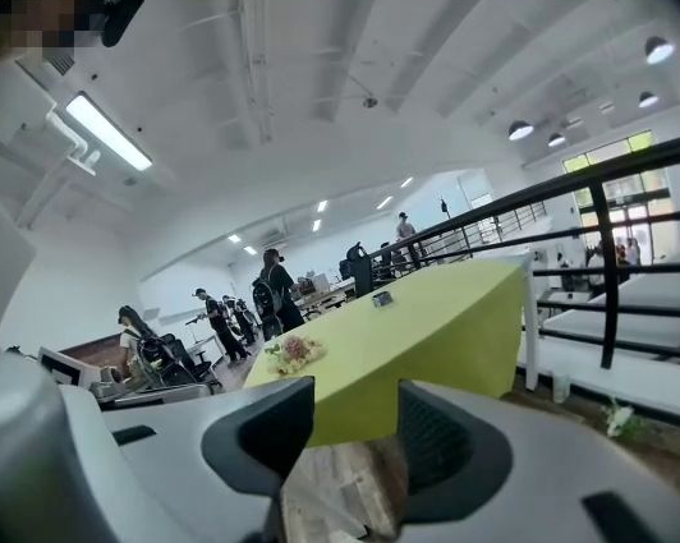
(1) Estimate depth: pixel (191, 366).
A. 0.97 m B. 2.64 m C. 1.60 m
Solution: B
(2) Checking: how far is pixel (327, 118) from pixel (191, 366)?
A. 8.77 m B. 4.91 m
Solution: B
(3) What distance separates pixel (396, 120) from pixel (393, 133)?
A. 0.54 m B. 0.37 m
Solution: B
(4) Camera-to-pixel (355, 136) range?
A. 5.26 m B. 8.58 m C. 14.01 m D. 3.22 m
Solution: D
